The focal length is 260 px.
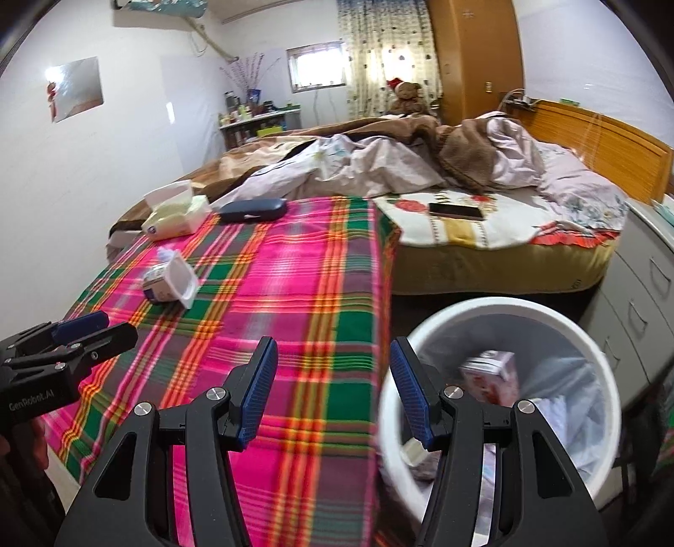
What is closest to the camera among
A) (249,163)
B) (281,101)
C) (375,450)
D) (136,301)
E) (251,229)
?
(375,450)

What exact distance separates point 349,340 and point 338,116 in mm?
2699

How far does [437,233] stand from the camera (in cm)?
57.1

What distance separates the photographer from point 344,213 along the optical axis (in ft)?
1.428

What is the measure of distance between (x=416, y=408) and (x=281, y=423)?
0.444 ft

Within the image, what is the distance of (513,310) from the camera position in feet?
0.728

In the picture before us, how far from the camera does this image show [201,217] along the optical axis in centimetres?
49.1

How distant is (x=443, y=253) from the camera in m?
0.568

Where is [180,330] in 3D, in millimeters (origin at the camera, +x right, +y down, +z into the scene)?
(-176, 60, 267)

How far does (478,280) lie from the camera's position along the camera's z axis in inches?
23.01

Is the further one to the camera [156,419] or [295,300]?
[295,300]

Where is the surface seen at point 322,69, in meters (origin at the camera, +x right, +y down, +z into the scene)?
(-0.076, -2.159, 2.020)

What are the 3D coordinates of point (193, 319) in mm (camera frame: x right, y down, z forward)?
(-163, 48, 277)

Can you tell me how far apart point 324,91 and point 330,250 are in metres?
2.612

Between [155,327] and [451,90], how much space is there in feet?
7.857

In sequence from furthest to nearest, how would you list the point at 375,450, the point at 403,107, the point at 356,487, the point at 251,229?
the point at 403,107, the point at 251,229, the point at 375,450, the point at 356,487

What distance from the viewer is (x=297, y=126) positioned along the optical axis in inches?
91.07

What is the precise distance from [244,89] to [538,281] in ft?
9.768

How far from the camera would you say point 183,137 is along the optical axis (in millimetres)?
1646

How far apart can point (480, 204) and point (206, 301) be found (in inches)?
29.83

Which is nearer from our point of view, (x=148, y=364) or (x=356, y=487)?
(x=356, y=487)

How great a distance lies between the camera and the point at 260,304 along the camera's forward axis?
0.930 feet
